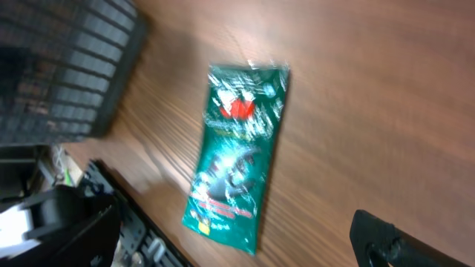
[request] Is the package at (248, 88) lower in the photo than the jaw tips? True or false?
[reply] False.
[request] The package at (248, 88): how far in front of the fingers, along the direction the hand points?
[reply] Still 31.9 cm.
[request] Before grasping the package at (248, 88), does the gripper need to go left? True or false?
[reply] False
